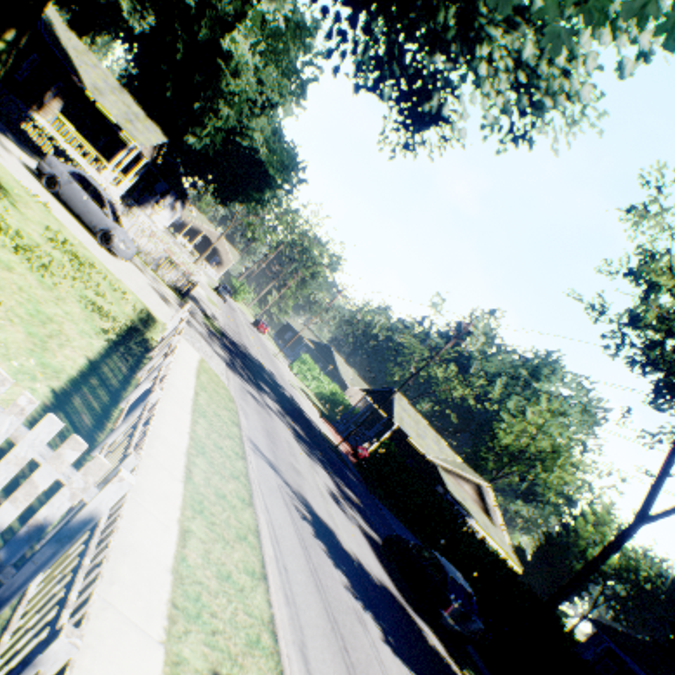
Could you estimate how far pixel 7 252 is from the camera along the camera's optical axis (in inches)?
439

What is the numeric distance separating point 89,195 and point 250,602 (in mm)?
19394

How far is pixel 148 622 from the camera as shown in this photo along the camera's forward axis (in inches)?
201

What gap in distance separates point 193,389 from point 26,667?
13.0 metres

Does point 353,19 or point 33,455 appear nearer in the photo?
point 33,455

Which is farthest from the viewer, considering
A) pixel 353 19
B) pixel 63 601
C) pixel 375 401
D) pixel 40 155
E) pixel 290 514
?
pixel 375 401

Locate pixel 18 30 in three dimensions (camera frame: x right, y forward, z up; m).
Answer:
(-6.57, 11.36, 6.26)

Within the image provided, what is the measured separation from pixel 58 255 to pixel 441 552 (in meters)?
34.9

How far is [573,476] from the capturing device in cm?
8117

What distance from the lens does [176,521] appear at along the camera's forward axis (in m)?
7.47

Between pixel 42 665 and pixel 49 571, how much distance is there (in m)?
1.88

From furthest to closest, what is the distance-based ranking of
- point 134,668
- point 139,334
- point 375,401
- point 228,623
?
point 375,401, point 139,334, point 228,623, point 134,668

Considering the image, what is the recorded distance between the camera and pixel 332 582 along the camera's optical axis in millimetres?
11955

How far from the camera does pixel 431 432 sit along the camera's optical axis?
2137 inches

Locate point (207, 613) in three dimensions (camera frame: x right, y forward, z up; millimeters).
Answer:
(-1548, 6173, -3300)

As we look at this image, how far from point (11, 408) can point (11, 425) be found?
129mm

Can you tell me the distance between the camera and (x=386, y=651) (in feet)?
36.8

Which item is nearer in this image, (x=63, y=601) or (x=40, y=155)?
(x=63, y=601)

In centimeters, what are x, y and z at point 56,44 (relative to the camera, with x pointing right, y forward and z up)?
(-1473, 2905, 1518)

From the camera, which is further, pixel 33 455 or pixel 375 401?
pixel 375 401

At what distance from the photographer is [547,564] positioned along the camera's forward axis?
3113 inches

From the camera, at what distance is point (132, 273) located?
23.6 metres

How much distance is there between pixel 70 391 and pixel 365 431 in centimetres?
5215
